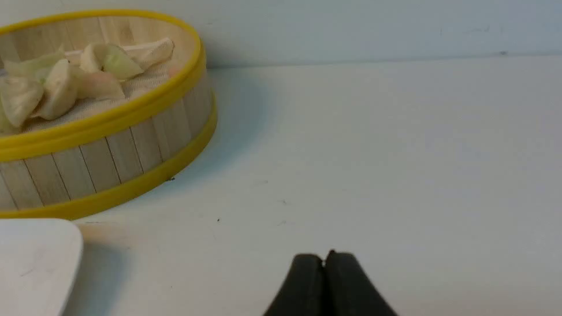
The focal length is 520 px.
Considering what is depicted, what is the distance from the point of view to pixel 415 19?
0.539m

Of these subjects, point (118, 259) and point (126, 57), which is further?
point (126, 57)

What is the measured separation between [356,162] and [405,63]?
19.2cm

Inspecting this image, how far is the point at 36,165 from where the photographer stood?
35.7cm

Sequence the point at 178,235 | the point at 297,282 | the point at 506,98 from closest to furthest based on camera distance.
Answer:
the point at 297,282 < the point at 178,235 < the point at 506,98

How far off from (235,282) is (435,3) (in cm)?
36.4

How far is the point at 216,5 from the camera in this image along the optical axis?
552 mm

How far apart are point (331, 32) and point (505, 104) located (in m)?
0.196

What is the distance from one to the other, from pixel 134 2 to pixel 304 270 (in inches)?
20.32

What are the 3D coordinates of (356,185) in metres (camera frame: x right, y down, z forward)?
(0.056, 0.020, 0.383)

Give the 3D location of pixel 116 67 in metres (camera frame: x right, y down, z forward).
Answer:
(-0.155, -0.086, 0.508)

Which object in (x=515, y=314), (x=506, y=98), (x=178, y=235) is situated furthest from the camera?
(x=506, y=98)

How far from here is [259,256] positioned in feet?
1.089

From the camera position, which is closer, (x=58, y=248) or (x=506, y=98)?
(x=58, y=248)

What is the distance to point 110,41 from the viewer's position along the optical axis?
55.3 cm

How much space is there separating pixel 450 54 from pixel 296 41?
6.58 inches

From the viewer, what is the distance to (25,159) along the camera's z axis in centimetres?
35.3

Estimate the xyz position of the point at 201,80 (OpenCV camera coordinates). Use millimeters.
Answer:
(-66, -65, 441)

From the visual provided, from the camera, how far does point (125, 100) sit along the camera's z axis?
476 millimetres

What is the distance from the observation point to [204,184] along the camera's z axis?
403 millimetres

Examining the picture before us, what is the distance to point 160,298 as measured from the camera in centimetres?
31.1
